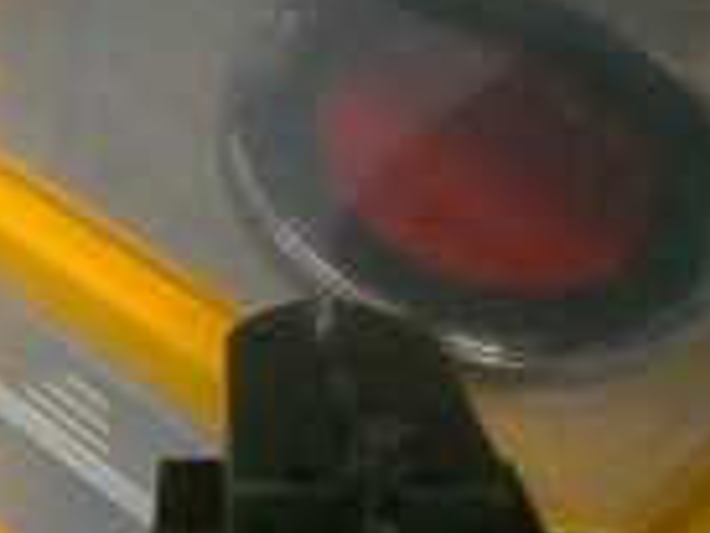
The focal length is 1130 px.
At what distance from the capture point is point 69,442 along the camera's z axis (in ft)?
0.440

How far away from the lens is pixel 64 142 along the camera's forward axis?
4.76 inches

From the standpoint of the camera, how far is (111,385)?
127 mm

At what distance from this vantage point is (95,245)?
0.121 metres

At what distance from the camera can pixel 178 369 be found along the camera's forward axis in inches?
4.01
